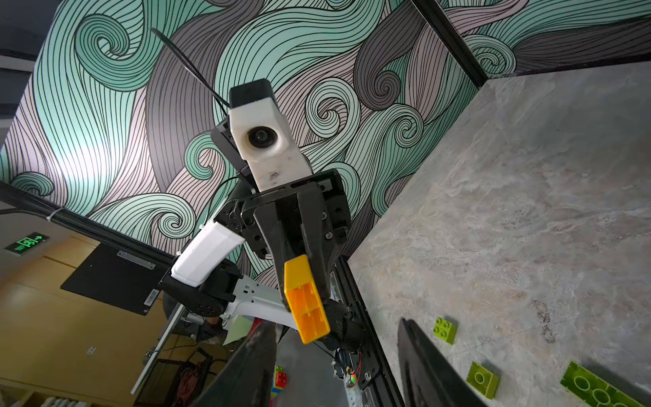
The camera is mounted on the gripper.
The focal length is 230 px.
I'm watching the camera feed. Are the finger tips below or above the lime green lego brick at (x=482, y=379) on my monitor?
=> above
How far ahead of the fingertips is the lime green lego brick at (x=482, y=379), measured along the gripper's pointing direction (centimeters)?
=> 13.4
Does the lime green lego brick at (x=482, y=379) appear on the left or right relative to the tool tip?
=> right
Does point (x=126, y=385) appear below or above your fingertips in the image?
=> below
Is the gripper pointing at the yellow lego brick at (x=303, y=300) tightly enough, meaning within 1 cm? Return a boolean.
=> false
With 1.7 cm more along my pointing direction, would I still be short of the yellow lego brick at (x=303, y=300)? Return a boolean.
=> true
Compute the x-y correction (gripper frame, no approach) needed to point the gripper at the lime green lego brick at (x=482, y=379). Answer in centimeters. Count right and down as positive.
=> [22.4, 28.8]
